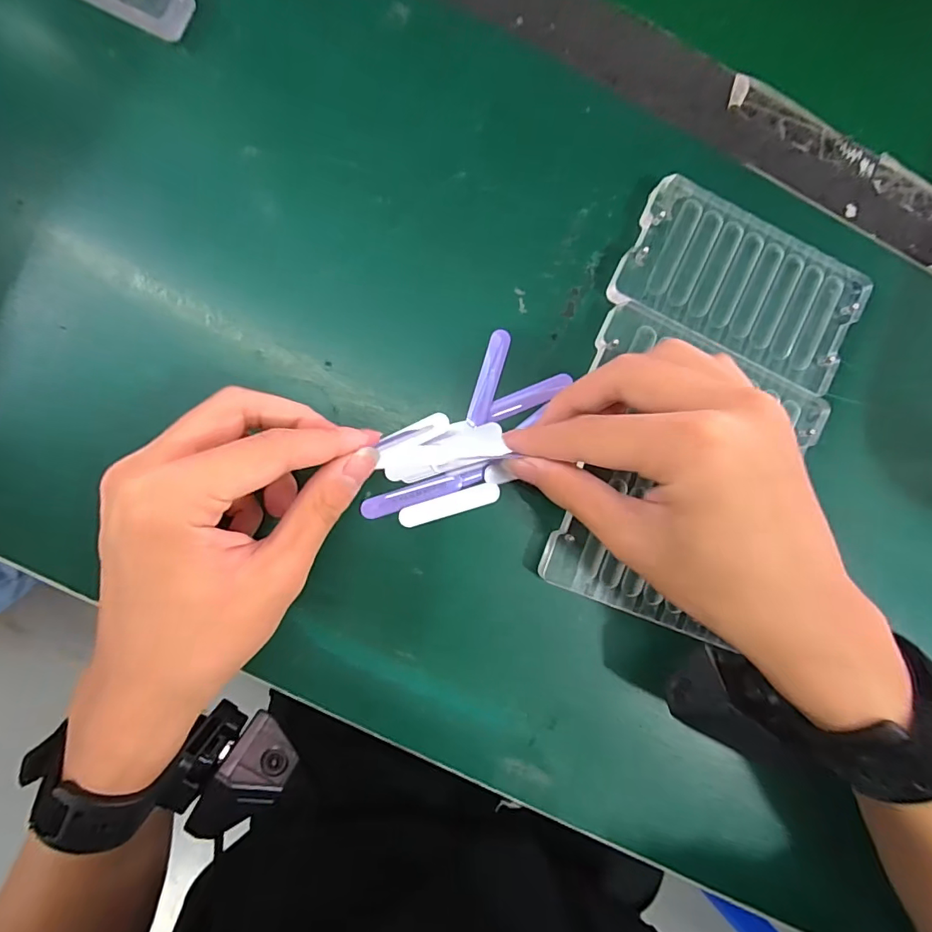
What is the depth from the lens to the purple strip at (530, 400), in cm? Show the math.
Edges: (488, 415), (572, 380)
Physical span across the line of sight ~ 4.6 cm
Span in pixels = sqrt((572 - 488)**2 + (415 - 380)**2) = 91 px
Focal length ~ 490 px
Depth = focal length * physical span / span in pixels = 490 * 4.6 / 91 = 24.8 cm
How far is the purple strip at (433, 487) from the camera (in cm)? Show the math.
Edges: (360, 513), (484, 473)
Physical span across the line of sight ~ 6.4 cm
Span in pixels = sqrt((484 - 360)**2 + (513 - 473)**2) = 130 px
Depth = focal length * physical span / span in pixels = 490 * 6.4 / 130 = 24.1 cm
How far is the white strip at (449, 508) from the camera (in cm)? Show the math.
Edges: (399, 521), (500, 489)
Physical span across the line of sight ~ 5.3 cm
Span in pixels = sqrt((500 - 399)**2 + (521 - 489)**2) = 106 px
Depth = focal length * physical span / span in pixels = 490 * 5.3 / 106 = 24.5 cm
